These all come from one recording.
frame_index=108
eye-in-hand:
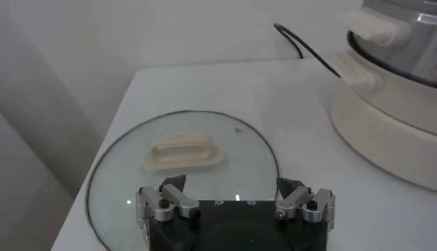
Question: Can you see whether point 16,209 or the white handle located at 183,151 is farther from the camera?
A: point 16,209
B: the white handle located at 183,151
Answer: A

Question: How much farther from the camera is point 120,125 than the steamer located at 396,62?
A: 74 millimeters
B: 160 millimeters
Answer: B

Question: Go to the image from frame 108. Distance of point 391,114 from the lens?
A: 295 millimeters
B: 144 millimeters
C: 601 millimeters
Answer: A

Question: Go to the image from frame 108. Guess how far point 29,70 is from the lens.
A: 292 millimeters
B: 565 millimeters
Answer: B

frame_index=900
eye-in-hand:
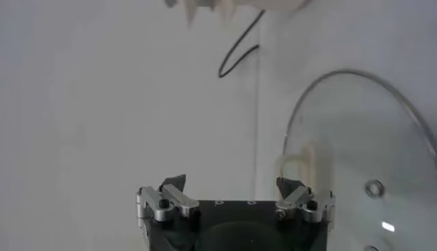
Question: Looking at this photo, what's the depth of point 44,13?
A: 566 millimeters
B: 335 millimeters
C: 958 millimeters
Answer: A

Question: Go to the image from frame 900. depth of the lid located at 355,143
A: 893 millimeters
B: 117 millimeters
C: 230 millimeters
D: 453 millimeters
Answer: C

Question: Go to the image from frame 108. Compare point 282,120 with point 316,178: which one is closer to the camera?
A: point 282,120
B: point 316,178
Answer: B

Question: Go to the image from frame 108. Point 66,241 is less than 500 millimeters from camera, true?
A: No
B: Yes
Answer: B

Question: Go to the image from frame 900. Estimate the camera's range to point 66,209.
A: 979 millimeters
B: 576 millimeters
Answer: B

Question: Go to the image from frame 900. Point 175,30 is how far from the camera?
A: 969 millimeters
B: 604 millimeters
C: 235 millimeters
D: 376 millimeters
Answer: B

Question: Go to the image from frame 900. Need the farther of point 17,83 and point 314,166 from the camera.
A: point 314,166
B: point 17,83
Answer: B

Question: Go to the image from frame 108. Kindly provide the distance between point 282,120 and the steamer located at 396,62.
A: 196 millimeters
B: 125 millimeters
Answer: A

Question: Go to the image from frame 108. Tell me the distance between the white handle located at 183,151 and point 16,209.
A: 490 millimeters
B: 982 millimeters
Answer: A

